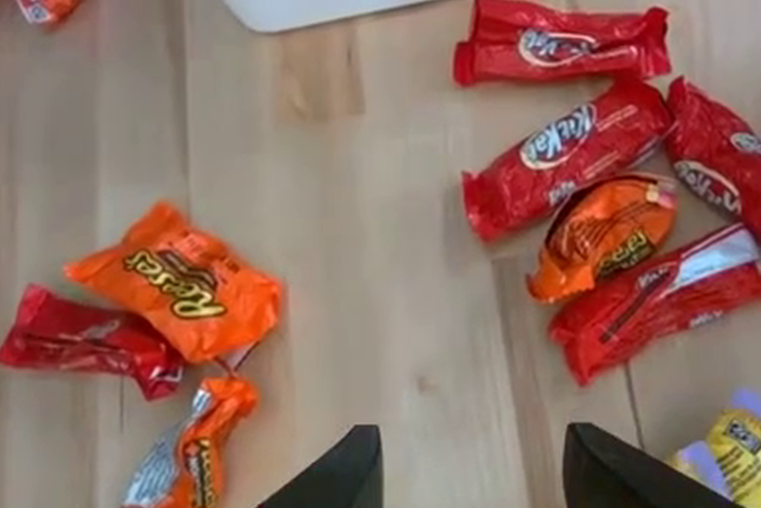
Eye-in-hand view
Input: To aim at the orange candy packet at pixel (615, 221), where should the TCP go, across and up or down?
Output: Right 5.9 cm, then up 1.5 cm
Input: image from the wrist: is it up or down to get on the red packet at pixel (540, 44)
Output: Up
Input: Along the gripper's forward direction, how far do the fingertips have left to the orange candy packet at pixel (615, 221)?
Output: ~15.0 cm
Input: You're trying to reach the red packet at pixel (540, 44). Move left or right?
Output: Right
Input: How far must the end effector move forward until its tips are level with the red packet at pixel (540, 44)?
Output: ~20.1 cm
